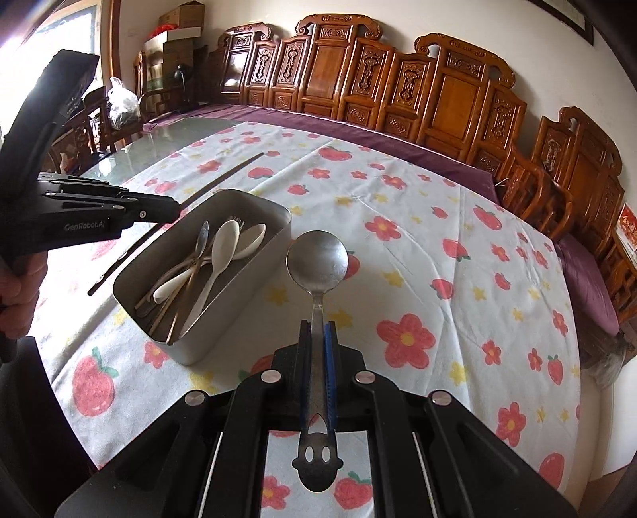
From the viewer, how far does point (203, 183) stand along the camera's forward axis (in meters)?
0.416

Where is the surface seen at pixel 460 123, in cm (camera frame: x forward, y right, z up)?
(86.3, 67.6, 68.6)

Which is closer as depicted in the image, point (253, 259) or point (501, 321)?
point (253, 259)

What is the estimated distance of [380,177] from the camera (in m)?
0.478

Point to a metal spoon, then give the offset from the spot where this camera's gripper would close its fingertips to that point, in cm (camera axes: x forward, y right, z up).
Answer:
(317, 259), offset (3.1, -0.1, 4.3)

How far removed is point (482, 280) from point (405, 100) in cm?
106.2

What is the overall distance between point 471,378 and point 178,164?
672 mm

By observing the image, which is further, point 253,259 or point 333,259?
point 253,259

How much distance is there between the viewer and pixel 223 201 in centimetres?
31.0

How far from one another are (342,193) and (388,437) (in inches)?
16.02

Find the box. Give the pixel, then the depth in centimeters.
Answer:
(223, 314), 21.7 centimeters

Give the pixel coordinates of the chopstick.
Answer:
(223, 177)

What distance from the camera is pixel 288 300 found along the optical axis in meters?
0.268

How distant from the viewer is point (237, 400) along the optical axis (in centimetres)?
6.5

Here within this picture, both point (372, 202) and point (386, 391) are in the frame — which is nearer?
point (386, 391)

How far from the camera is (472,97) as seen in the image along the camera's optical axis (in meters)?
0.761

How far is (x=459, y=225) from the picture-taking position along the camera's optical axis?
1.300 feet

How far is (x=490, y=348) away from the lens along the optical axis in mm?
239

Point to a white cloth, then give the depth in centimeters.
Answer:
[438, 255], 33.8 centimeters

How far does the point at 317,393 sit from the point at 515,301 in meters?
0.377

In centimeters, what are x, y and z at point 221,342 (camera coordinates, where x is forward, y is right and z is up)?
(22.6, -9.6, -7.4)
